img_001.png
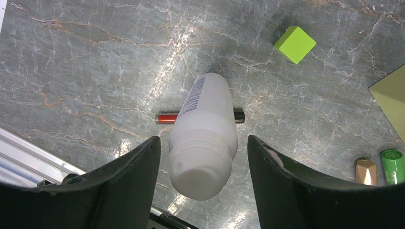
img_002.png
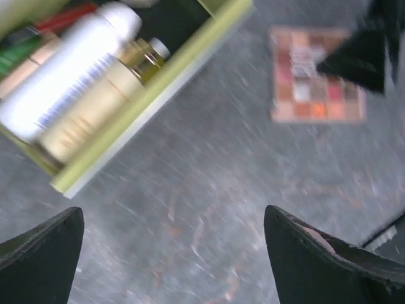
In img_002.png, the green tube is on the left.
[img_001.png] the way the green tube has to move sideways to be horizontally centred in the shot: left.
